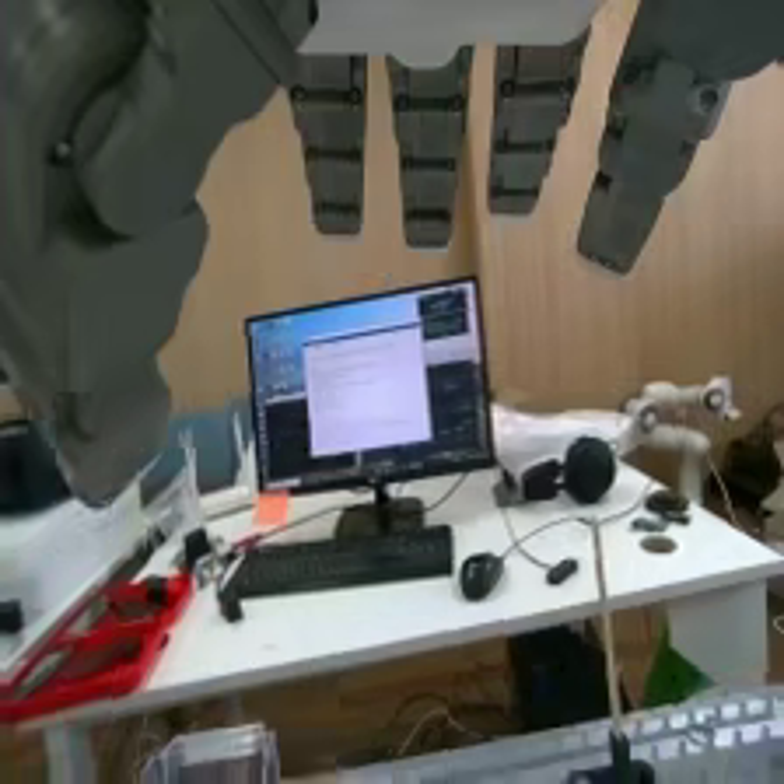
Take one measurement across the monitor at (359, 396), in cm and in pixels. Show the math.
Real size ≈ 52.1 cm
Edge pixels: (255, 408), (485, 383)
Apparent size = √((485 - 255)² + (408 - 383)²) = 231 px
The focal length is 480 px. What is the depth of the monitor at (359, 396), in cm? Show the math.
Distance from the camera = focal length · real size / apparent size = 480 · 52.1 / 231 = 108.3 cm
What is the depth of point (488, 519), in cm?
104.2
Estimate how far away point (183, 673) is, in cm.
71.7
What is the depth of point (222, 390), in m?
2.725
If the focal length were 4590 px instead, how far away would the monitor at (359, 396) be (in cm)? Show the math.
Distance from the camera = focal length · real size / apparent size = 4590 · 52.1 / 231 = 1035.2 cm
